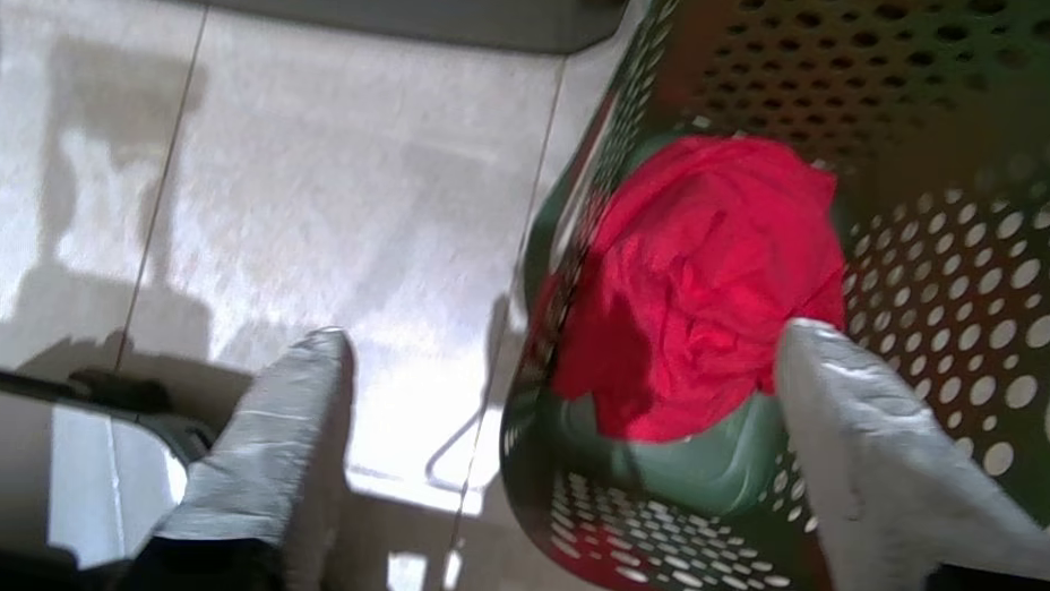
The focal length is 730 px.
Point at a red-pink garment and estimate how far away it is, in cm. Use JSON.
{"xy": [712, 259], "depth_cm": 60.7}
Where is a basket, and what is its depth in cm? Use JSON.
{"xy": [969, 78], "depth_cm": 47.4}
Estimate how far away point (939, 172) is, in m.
0.560
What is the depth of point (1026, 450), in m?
0.415
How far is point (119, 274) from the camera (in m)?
0.682
